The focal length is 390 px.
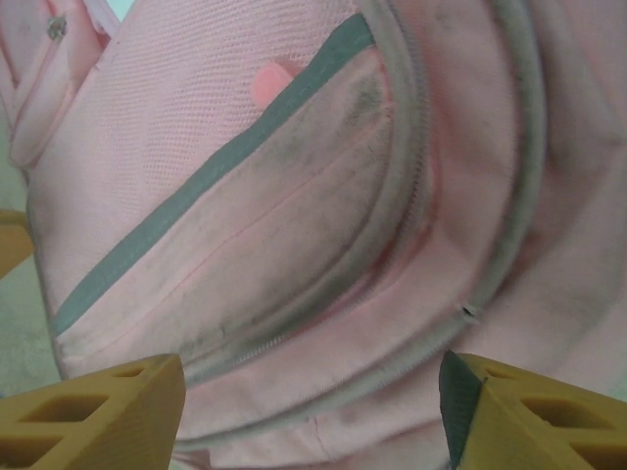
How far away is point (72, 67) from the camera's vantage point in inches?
7.77

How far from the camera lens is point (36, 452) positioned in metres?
0.06

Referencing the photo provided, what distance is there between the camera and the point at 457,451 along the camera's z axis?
8.6cm

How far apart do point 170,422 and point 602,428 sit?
0.08 meters

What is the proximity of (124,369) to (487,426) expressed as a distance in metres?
0.07

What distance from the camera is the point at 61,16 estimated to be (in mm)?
199

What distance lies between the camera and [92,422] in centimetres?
6.2

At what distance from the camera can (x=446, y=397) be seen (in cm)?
9.1

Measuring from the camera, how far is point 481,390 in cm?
7.4

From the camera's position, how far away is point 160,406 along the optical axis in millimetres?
82

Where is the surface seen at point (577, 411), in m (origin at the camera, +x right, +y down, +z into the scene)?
(0.048, 0.032, 0.068)

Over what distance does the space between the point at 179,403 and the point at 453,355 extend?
0.218 feet

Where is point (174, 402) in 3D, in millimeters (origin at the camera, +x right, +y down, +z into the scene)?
(-32, 40, 90)

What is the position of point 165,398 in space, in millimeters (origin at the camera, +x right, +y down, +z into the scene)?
(-32, 36, 84)

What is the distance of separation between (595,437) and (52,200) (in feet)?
0.83

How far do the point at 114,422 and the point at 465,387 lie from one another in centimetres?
6.8

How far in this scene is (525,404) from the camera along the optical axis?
2.74 inches
